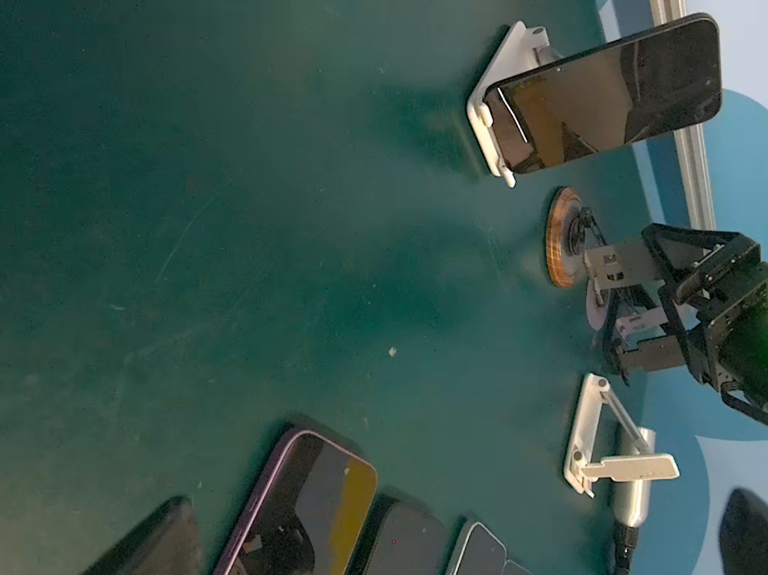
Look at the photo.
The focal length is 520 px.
What about the black phone located at column 401, row 565, within 0.41 m of the jaw tips? Answer: yes
